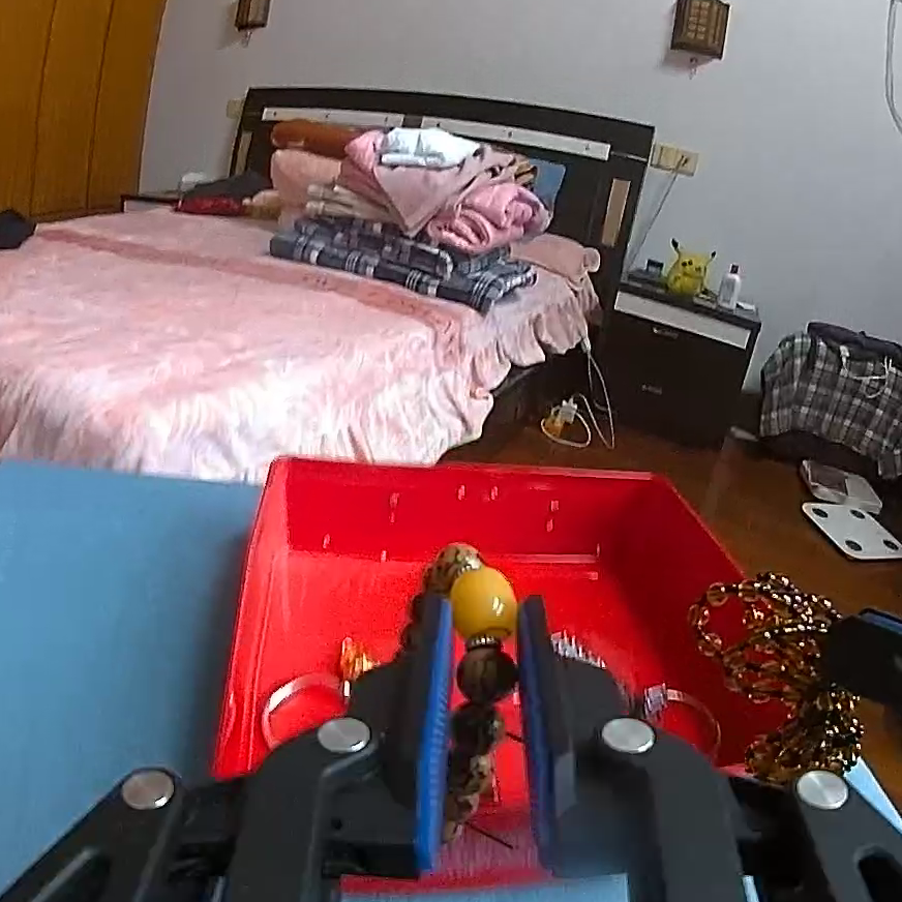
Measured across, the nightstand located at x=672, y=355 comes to 48.2 cm.
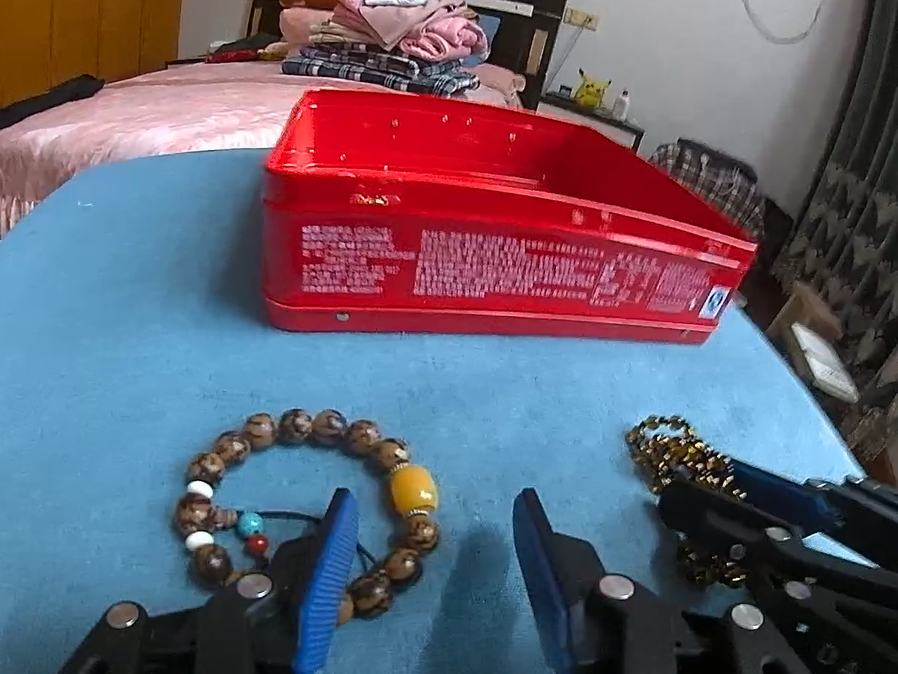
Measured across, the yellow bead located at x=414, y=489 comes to 1.3 cm.
